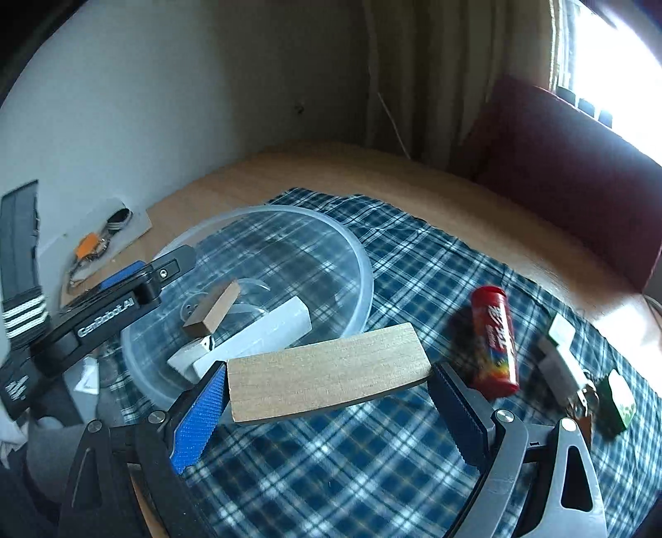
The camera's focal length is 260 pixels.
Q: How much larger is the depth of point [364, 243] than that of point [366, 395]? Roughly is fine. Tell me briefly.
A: It's 17 cm farther away.
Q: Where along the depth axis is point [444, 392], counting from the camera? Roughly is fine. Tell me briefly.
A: I'd say 9 cm.
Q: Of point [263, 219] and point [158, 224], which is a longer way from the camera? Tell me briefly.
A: Point [158, 224] is farther.
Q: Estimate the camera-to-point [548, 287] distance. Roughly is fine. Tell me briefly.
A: About 21 cm from the camera.
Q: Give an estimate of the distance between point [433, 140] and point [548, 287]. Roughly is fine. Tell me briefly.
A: About 51 cm.
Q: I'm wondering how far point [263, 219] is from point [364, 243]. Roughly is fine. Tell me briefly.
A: About 12 cm apart.
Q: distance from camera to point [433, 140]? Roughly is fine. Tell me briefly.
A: It's 54 cm away.
